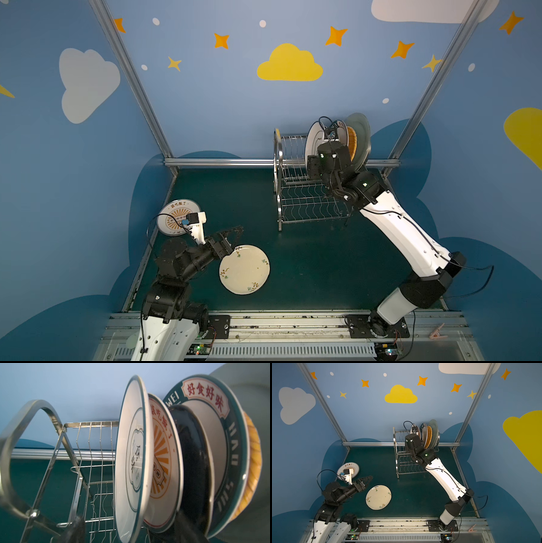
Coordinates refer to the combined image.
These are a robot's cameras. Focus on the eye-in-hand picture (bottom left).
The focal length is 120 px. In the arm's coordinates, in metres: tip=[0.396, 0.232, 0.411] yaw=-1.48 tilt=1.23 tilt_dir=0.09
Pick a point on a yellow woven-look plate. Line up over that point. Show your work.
Yellow woven-look plate: at (255, 462)
Spot straight below the gripper: (125, 540)
Error right in the picture ~ 0.120 m
Error up in the picture ~ 0.040 m
Picture right, in the arm's axes = (cos(yaw), sin(yaw)) = (cos(-1.48), sin(-1.48)) = (0.091, -0.996)
Picture up, in the arm's axes = (-sin(yaw), cos(yaw)) = (0.996, 0.091)
Move = error right * picture right + error up * picture up = 0.120 * (0.091, -0.996) + 0.040 * (0.996, 0.091) = (0.051, -0.116) m
New position = tip + move = (0.396, 0.232) + (0.051, -0.116) = (0.447, 0.116) m
Length of the move = sqrt(0.051**2 + (-0.116)**2) = 0.127 m
Lined up to begin with (within 0.02 m)? 0.127 >= 0.02, so no
